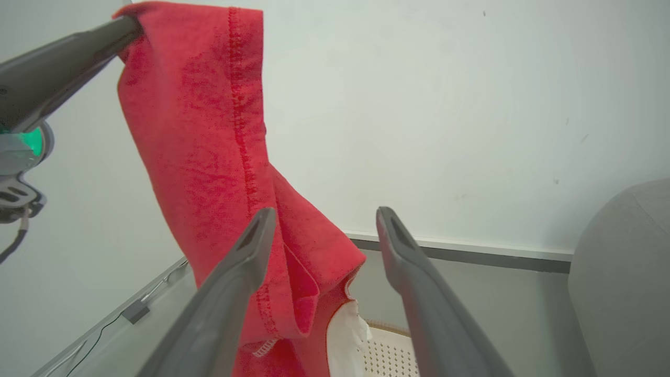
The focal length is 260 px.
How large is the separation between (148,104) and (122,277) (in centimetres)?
85.1

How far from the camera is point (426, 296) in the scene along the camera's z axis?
6.6 cm

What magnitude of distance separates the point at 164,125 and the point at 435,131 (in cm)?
56.2

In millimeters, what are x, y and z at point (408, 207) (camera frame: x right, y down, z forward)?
(203, -1, 706)

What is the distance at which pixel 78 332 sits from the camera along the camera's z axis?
2.134ft

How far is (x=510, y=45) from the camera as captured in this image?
443 mm

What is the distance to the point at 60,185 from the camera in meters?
0.594

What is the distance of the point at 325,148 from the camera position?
2.376 ft

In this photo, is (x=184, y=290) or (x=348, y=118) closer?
(x=348, y=118)

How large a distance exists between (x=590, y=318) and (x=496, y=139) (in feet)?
1.182

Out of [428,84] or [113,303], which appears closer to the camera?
[428,84]

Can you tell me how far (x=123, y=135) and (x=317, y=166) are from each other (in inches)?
22.33

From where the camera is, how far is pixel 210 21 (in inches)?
4.90

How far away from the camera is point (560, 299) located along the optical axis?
545 millimetres

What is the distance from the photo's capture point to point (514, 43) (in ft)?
1.438

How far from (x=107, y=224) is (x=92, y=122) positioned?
0.282 m

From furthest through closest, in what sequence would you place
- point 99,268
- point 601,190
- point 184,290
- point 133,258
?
1. point 184,290
2. point 133,258
3. point 99,268
4. point 601,190

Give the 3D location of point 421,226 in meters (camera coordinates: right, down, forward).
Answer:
(0.245, 0.053, 0.720)

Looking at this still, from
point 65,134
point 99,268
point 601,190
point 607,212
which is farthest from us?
point 99,268

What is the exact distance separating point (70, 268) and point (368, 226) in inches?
32.55

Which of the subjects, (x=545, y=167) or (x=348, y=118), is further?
(x=348, y=118)

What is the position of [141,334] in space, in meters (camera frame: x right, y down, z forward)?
(-0.586, 0.383, 0.735)

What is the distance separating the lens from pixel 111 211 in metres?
0.699
